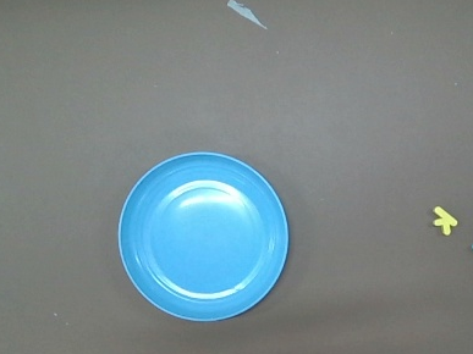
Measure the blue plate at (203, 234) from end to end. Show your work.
True span: about 19.6 cm
Edges: (119, 236), (287, 236)
Apparent span = 287 - 119 = 168 px
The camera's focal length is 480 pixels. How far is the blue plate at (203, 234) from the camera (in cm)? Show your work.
Depth = focal length * true span / apparent span = 480 * 19.6 / 168 = 56.0 cm
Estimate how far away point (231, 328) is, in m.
0.585
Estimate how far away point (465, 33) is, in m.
0.559
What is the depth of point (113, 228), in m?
0.572
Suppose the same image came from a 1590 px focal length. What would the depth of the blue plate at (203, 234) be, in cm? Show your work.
Depth = focal length * true span / apparent span = 1590 * 19.6 / 168 = 185.5 cm
